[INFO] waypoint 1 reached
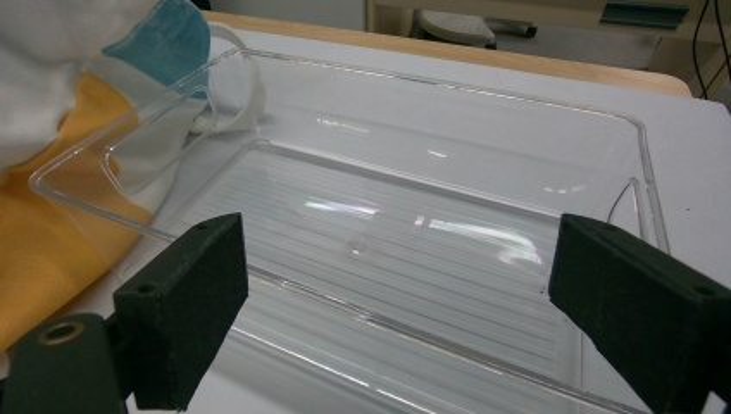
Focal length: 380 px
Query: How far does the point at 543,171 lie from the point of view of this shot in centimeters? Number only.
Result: 27.8
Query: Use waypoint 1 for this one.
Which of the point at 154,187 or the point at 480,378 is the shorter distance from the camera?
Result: point at 480,378
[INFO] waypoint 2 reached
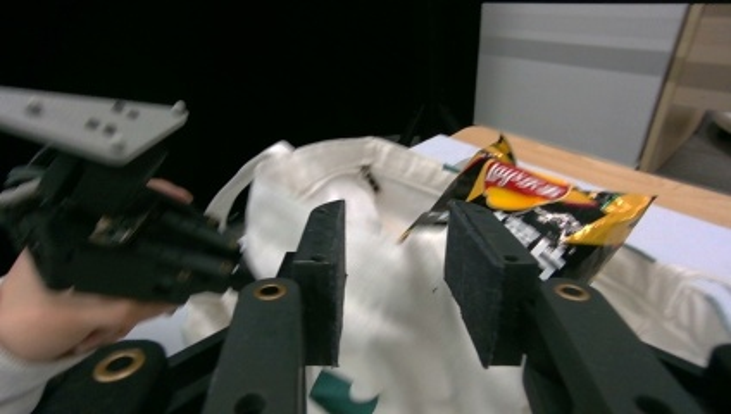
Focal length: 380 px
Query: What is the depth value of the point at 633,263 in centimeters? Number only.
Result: 30.9
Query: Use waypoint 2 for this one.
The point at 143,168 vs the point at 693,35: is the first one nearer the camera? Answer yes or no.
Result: Yes
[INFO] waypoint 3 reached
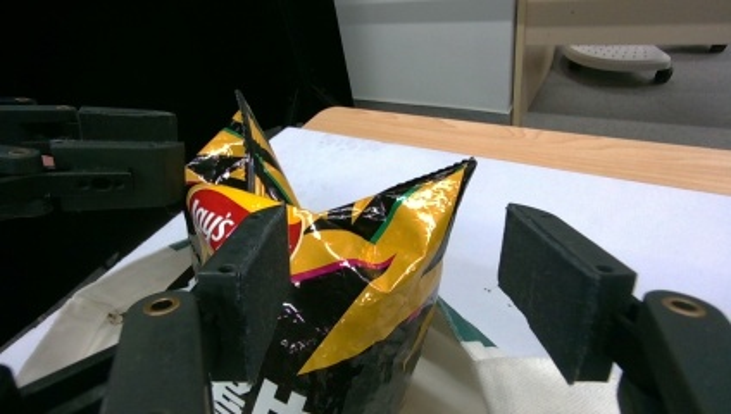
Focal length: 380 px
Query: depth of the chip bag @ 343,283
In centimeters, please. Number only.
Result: 11.5
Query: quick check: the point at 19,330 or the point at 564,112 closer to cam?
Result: point at 19,330
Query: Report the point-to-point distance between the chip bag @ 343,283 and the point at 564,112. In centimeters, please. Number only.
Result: 162.0
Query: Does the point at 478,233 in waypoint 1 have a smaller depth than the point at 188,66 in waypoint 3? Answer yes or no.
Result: Yes
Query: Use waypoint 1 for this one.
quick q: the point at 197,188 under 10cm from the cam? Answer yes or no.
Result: No
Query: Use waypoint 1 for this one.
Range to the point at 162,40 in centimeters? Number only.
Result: 22.2
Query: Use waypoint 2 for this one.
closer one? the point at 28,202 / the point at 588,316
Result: point at 588,316
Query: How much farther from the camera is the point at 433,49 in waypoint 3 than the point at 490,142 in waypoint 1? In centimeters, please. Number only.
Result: 110.3
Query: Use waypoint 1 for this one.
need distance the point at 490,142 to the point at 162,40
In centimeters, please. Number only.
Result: 24.3
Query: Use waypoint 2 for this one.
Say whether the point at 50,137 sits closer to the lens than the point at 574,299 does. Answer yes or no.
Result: No
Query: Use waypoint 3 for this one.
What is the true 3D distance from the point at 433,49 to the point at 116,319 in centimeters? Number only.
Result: 139.9
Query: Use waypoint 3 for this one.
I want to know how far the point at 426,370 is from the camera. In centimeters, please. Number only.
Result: 21.5
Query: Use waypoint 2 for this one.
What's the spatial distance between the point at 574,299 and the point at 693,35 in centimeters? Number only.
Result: 147.0
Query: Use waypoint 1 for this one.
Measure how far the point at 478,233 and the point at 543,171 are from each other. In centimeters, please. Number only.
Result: 8.5
